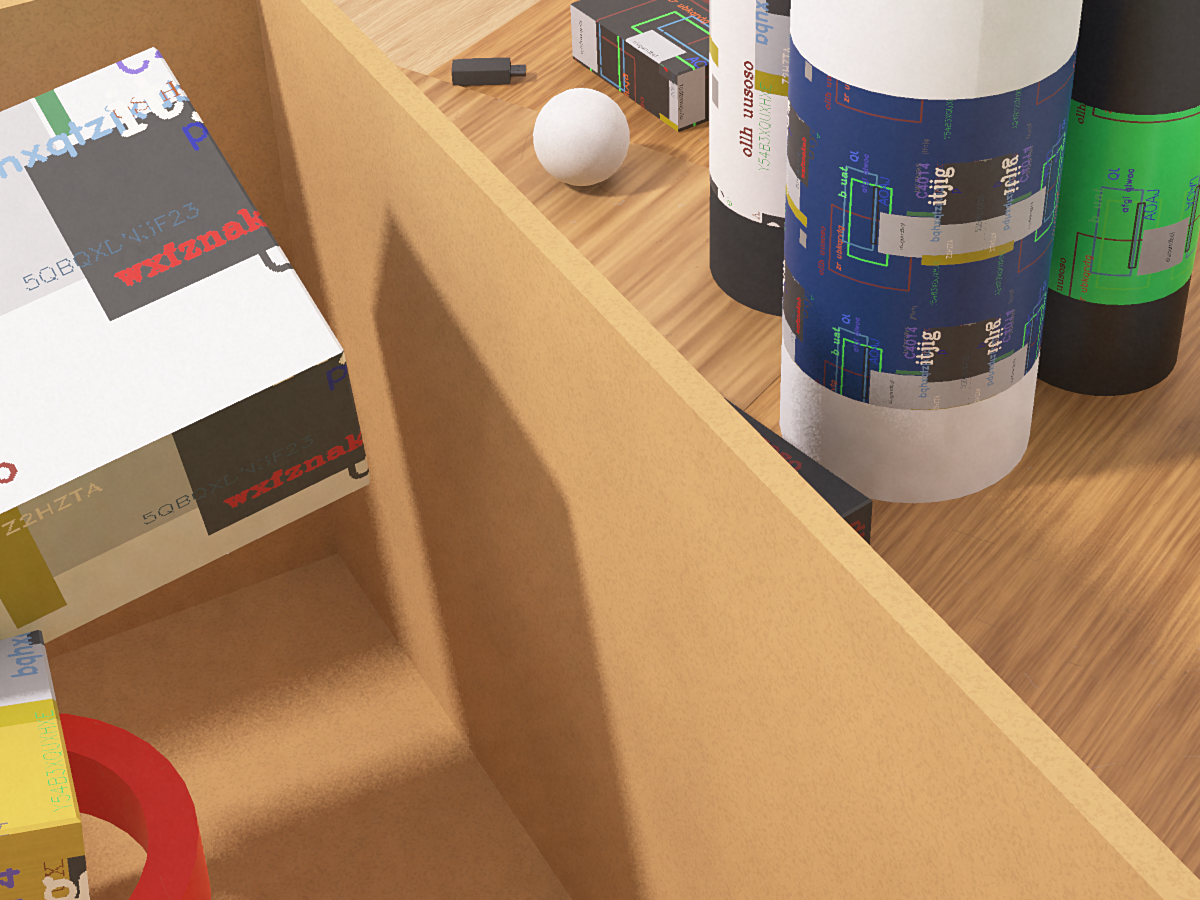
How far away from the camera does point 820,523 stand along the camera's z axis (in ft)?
1.228

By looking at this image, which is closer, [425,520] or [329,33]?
[329,33]

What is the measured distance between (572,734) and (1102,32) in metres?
0.300

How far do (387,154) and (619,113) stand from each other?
35.8cm

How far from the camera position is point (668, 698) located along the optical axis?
1.523ft

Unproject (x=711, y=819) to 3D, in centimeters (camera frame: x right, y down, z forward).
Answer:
(2.5, 8.1, 46.5)

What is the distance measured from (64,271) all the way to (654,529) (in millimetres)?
141

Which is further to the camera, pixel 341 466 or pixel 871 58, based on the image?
pixel 871 58

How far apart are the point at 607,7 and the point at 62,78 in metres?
0.422

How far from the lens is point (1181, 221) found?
718mm

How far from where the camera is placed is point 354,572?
68.8 cm

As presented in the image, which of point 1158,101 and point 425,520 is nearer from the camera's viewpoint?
point 425,520

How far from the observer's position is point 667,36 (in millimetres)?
920

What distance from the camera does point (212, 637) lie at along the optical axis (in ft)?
2.201

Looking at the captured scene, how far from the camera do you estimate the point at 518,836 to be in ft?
1.978

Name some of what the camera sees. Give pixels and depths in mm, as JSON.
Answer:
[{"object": "plug", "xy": [485, 71], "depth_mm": 944}]

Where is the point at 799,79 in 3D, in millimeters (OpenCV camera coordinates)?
(61, -114, 649)

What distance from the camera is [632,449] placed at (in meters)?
0.435
